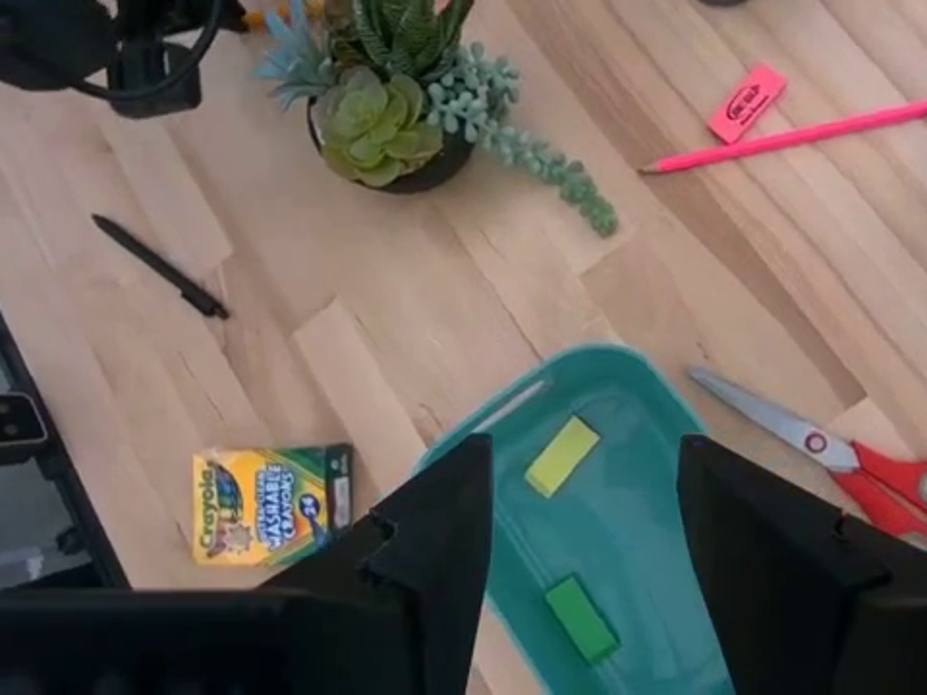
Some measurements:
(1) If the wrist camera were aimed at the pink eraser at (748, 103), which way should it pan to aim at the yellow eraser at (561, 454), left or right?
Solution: Left.
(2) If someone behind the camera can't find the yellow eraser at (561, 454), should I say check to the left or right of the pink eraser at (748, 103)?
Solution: Left.
